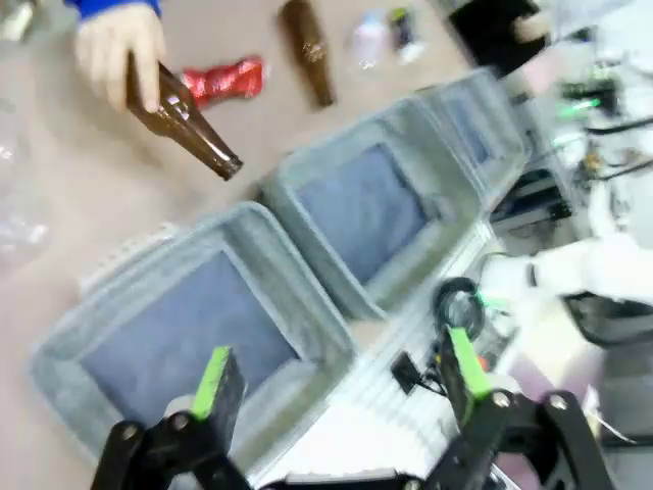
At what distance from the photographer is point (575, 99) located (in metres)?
0.631

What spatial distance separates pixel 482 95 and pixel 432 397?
0.686 meters

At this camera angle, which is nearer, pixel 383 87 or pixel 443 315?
pixel 383 87

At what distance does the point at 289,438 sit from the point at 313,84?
471 millimetres

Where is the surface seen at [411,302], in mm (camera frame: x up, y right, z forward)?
(-62, 102, 432)

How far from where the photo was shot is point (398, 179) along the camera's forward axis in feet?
1.947

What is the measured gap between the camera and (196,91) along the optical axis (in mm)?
383

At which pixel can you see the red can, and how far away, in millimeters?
[222,81], 406 millimeters

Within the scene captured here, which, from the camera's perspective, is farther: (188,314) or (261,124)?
(261,124)

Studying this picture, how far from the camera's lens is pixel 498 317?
864 mm

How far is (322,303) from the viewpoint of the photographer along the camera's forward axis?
0.394 m

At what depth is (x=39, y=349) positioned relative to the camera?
0.238 metres

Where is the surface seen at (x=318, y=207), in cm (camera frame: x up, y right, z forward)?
(5.7, -1.0, 49.7)

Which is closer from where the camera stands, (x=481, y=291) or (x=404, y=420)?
(x=404, y=420)

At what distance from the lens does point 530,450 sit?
88mm

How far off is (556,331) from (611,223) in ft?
4.534

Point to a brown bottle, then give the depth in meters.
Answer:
(185, 116), 0.305 meters

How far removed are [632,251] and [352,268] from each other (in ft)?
1.892

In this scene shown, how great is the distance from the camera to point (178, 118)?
0.993 feet
